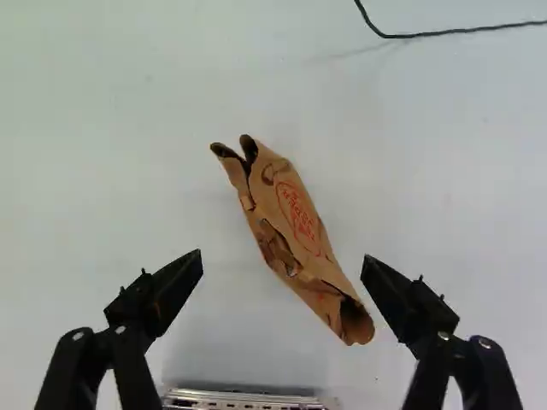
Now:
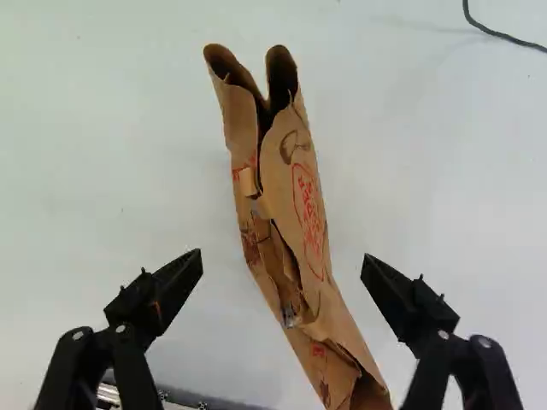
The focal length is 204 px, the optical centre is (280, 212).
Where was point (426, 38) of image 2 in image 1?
[357, 60]
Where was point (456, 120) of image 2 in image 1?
[402, 111]
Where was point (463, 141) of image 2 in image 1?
[414, 125]
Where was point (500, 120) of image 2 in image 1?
[440, 98]
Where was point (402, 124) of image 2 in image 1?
[358, 128]
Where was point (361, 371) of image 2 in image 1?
[344, 295]
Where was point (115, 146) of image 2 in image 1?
[156, 204]
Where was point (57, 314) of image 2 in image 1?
hidden
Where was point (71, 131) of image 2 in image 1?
[124, 202]
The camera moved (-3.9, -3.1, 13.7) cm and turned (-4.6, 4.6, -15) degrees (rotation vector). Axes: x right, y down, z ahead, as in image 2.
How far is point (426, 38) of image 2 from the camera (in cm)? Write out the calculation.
Match in image 1: (357, 60)
Lens distortion: too large to triangulate
Estimated depth ≈ 47.2 cm
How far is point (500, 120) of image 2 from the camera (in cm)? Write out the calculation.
Match in image 1: (440, 98)
Lens distortion: too large to triangulate
Estimated depth ≈ 52.0 cm
